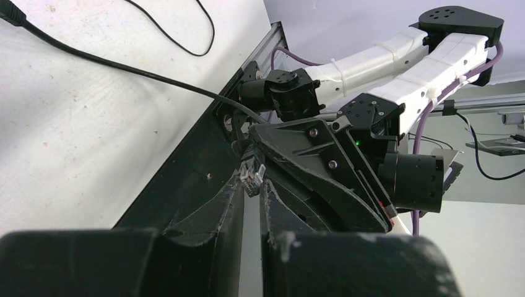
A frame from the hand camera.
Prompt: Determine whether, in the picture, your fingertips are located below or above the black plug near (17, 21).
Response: below

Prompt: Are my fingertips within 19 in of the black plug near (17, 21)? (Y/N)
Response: Y

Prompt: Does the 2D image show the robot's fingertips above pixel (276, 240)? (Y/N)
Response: Y

